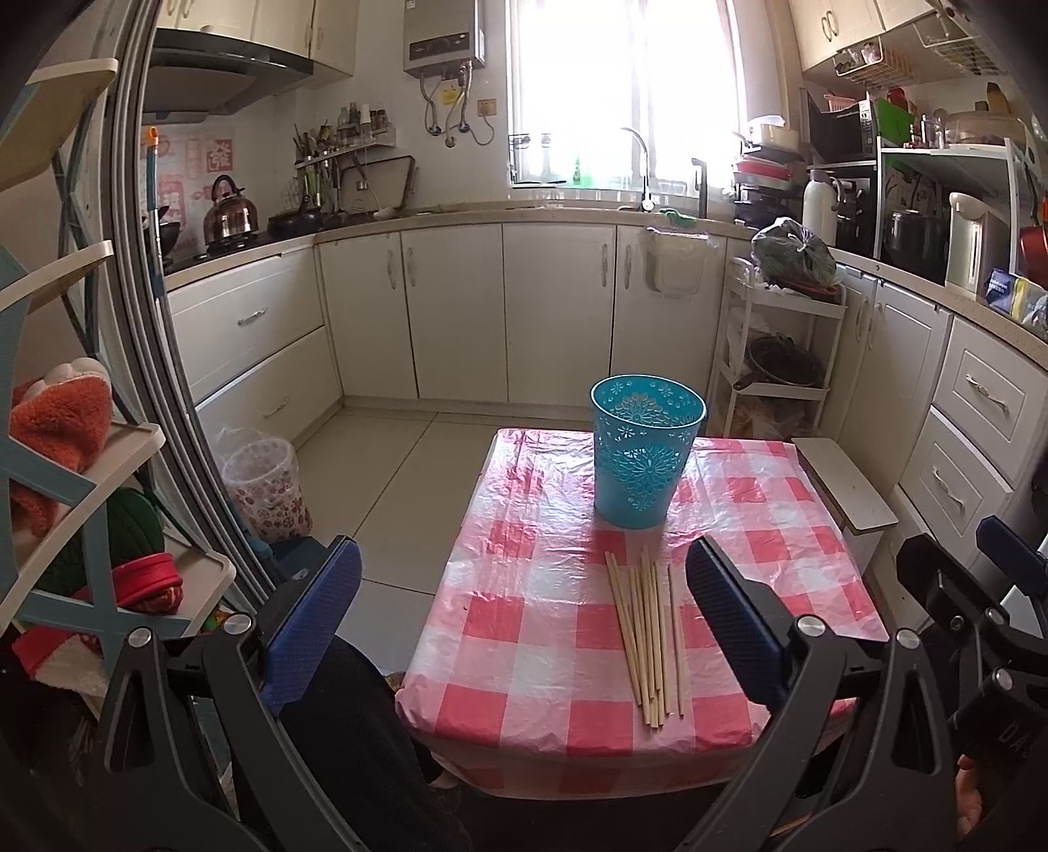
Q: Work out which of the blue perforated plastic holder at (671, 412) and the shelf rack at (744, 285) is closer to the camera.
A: the blue perforated plastic holder
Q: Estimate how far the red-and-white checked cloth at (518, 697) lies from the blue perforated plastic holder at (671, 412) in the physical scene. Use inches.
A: 14.7 inches
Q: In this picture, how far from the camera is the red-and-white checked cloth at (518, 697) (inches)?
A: 11.6 inches
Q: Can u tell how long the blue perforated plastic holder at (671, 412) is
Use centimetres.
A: 18.9 centimetres
